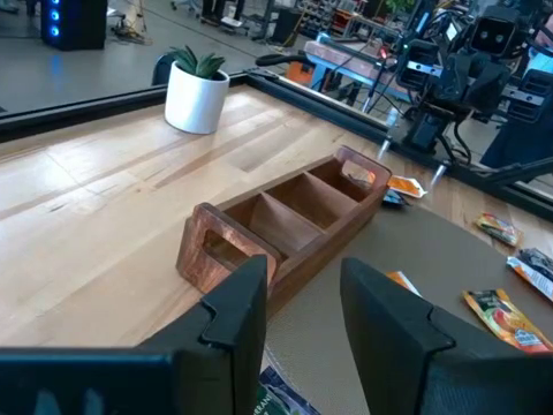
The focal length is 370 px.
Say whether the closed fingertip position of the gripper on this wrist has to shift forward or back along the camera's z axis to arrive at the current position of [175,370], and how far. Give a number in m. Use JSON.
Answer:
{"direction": "back", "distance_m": 0.075}

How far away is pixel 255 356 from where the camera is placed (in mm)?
82

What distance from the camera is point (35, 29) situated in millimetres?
3100

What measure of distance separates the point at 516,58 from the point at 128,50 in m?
3.643

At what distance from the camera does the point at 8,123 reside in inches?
13.78

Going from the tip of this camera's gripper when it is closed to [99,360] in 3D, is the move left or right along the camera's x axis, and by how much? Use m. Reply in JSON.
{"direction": "left", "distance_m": 0.027}

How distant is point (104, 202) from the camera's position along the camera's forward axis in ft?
1.059

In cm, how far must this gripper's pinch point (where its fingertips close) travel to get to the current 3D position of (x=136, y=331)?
16.5

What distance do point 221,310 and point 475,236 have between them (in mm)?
507

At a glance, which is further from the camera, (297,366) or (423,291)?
(423,291)

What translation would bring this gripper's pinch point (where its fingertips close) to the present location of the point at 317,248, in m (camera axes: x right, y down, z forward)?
(0.020, 0.010, 0.169)

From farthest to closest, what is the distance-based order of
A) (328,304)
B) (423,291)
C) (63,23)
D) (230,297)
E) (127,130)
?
1. (63,23)
2. (127,130)
3. (423,291)
4. (328,304)
5. (230,297)

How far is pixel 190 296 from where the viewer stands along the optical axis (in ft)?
0.871

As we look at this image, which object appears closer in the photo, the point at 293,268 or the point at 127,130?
the point at 293,268

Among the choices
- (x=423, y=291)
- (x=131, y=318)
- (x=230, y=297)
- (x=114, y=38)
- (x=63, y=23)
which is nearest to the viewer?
(x=230, y=297)

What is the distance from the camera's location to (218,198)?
38.2 centimetres

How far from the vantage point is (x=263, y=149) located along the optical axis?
52.0cm

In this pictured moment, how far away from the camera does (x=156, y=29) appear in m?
3.831

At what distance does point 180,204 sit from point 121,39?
3.933m

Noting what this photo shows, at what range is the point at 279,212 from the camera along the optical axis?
12.04 inches

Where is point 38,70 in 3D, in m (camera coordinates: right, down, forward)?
(-1.597, -0.916, 2.497)

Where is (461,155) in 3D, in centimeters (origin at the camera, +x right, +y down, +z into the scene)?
(35.3, -10.0, 70.9)

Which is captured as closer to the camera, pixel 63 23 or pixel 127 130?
pixel 127 130

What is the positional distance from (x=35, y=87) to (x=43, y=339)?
8.604ft

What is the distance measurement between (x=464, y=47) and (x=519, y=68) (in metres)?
0.073

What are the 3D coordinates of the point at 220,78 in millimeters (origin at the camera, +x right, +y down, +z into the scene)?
(-74, -171, 497)

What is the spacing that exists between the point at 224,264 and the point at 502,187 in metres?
0.602
